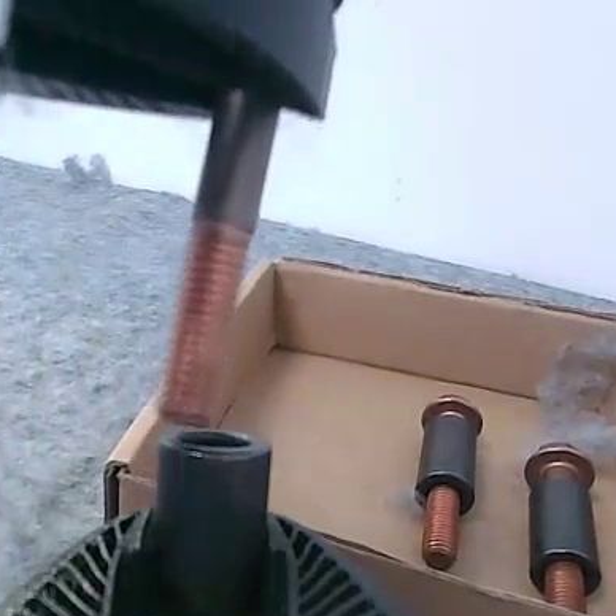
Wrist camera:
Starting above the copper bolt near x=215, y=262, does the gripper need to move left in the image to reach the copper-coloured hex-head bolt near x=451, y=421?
no
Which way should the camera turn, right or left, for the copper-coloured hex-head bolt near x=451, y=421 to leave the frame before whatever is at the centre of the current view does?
left
